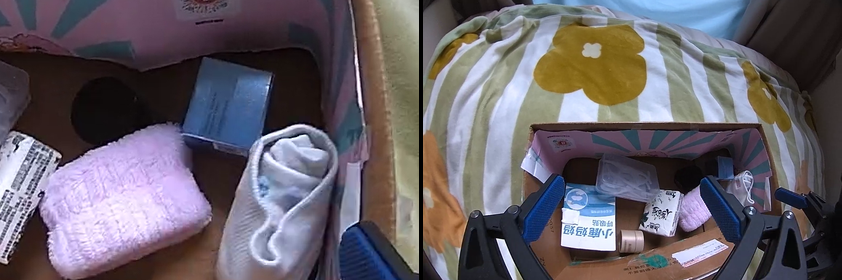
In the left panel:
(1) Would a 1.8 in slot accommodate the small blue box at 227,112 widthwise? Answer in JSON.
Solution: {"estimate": true}
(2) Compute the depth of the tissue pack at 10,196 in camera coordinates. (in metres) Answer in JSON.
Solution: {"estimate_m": 0.202}
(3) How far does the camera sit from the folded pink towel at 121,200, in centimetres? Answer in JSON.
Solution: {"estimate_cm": 19.2}
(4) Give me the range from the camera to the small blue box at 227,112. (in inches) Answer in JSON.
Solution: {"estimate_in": 7.5}
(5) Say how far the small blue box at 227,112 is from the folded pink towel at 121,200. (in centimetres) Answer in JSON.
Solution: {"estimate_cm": 6.0}
